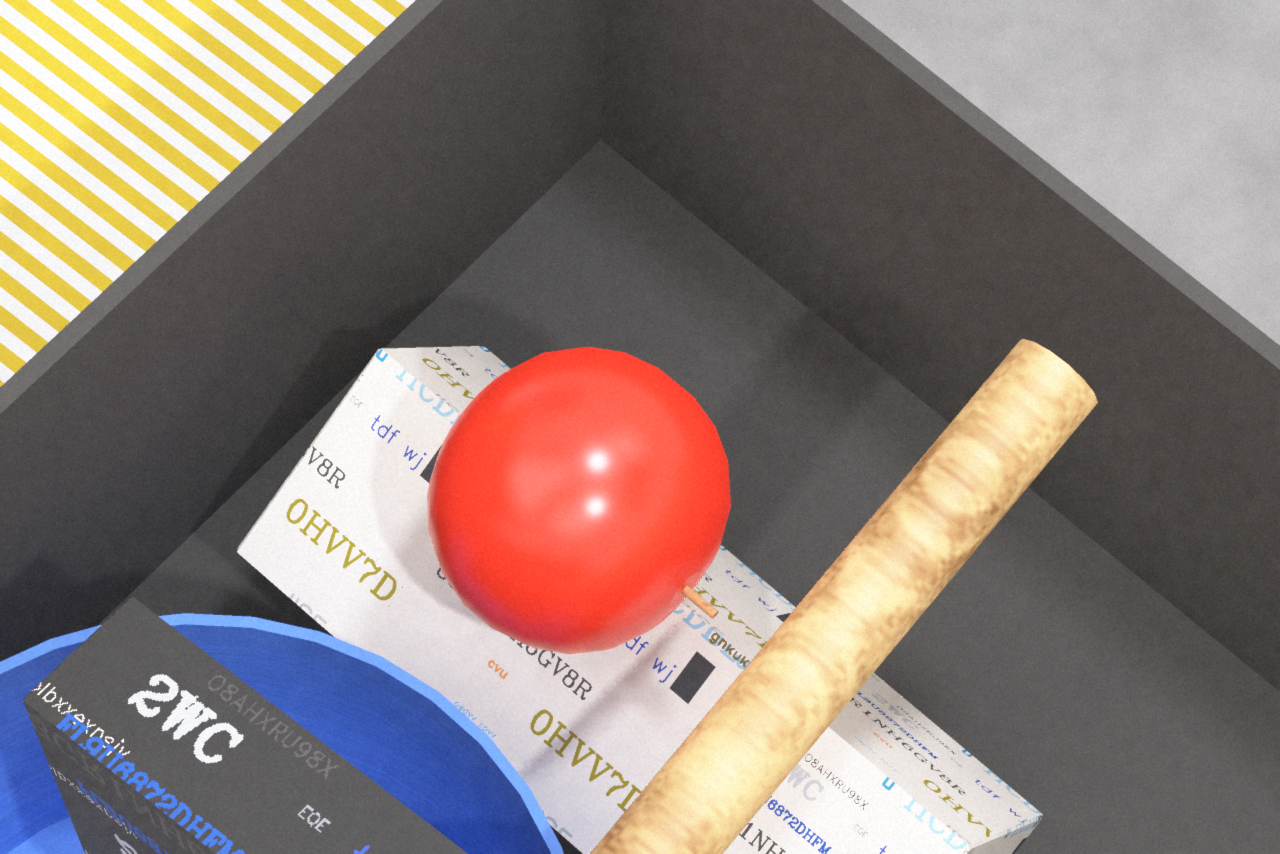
Q: Give me the range from the camera to point (1182,684). A rough figure will do. Tell me briefly.
A: It's 124 cm away.
Q: Give me the depth of point (1029,302). A rough figure will do. Tell me briefly.
A: Maybe 117 cm.
Q: Point (220,839) is it farther from camera than point (1227,799)?
A: no
